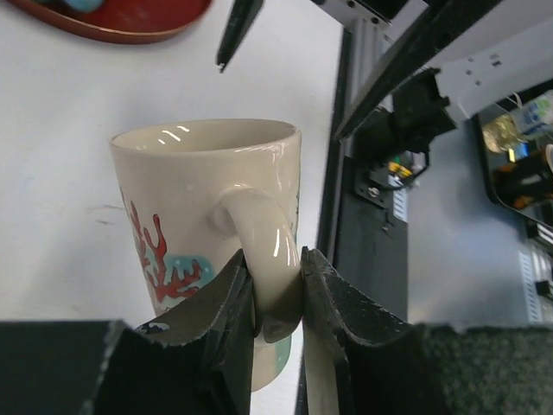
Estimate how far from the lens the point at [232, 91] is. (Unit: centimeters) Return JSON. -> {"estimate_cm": 48.2}
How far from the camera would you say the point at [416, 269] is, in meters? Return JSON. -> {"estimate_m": 0.547}
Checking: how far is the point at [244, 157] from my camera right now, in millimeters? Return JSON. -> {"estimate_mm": 140}
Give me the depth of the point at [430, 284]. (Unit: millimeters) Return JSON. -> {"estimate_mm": 554}
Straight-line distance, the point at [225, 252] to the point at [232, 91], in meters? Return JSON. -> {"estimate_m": 0.372}
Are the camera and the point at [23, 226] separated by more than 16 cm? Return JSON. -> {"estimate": true}
